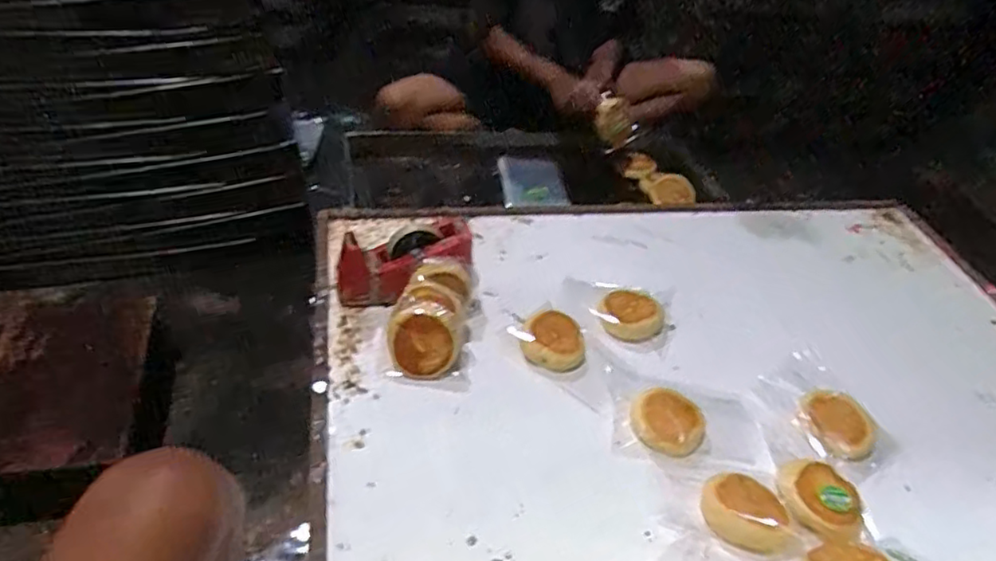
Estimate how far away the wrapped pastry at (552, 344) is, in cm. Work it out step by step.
Edges: (519, 342), (584, 342)
Actual size: about 9.8 cm
Size in pixels = 584 - 519 = 65 px
Focal length: about 620 px
Depth = focal length * actual size / size in pixels = 620 * 9.8 / 65 = 93.5 cm
